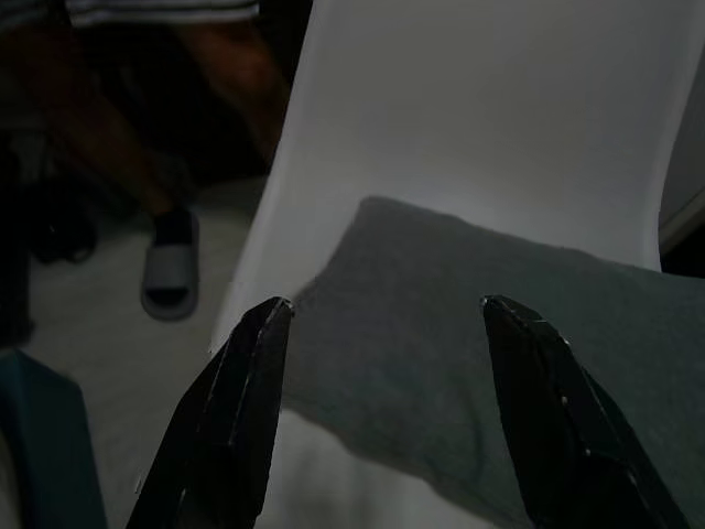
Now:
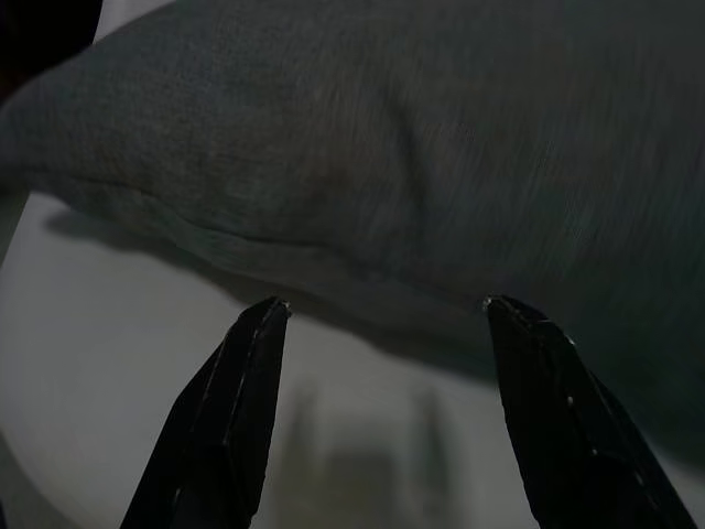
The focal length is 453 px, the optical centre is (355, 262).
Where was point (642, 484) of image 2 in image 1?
on the gripper
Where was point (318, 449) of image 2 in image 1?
[381, 511]
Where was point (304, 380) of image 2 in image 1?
[376, 470]
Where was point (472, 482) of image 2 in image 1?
out of view
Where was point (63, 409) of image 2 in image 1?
hidden
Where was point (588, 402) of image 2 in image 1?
on the gripper
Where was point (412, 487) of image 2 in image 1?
out of view
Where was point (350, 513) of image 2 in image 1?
out of view
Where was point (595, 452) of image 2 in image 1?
on the gripper
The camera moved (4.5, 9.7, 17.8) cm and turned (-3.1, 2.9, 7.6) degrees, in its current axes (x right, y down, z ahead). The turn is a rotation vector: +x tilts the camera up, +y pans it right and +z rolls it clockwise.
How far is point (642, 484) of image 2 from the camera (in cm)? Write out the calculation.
In image 1: it moves with the camera, so can't triangulate
Depth by eye: about 6.2 cm
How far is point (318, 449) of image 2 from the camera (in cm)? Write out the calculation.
In image 1: (381, 511)
Lens distortion: small
With the camera's turn undone = (381, 511) rotated by (3.1, -2.9, -7.6) degrees = (388, 475)
Disparity in x = 388 - 318 = 70 px
Pixels from centre = 388 - 355 = 33 px
Depth = (focal length * move right - pixels from centre * move ahead) / disparity = (453 * 4.5 - 33 * 17.8) / 70 = (2038.5 - 587.4) / 70 = 1451.1 / 70 = 20.7 cm
